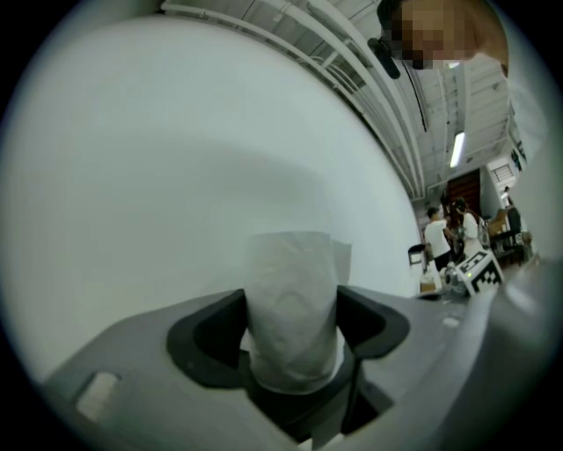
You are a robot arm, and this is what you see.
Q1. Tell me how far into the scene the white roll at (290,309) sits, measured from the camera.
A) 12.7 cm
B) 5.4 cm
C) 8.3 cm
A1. C)

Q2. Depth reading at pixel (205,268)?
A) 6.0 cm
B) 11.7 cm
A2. B)

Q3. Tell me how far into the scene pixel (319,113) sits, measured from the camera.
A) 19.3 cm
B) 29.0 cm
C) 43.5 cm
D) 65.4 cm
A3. C)

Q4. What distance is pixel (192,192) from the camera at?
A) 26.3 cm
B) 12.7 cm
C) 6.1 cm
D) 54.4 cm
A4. B)

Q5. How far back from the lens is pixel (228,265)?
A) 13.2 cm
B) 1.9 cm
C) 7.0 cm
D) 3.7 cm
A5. A)

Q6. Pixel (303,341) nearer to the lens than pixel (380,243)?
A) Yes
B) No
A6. A)

